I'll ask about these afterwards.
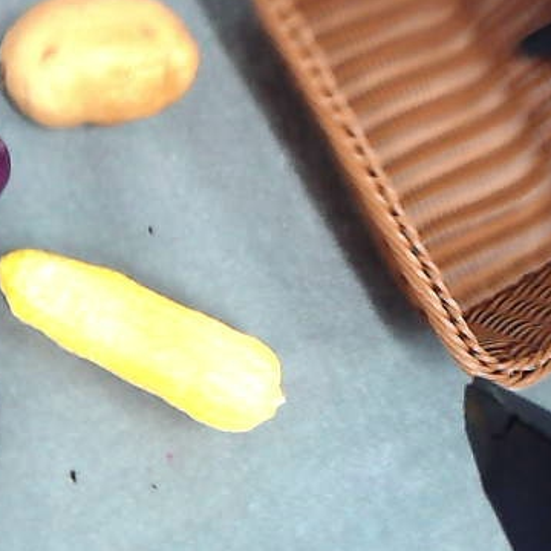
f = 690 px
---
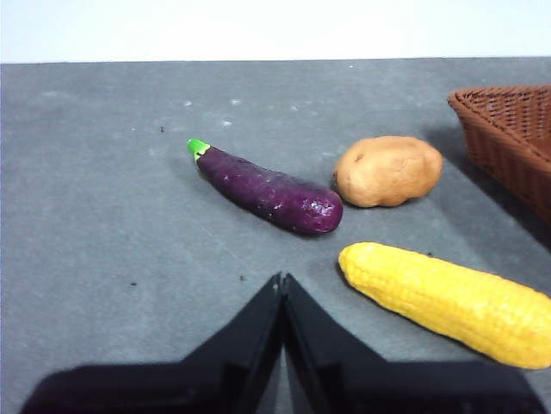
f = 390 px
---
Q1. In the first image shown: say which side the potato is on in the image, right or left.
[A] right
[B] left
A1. [B]

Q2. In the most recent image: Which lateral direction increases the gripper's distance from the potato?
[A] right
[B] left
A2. [B]

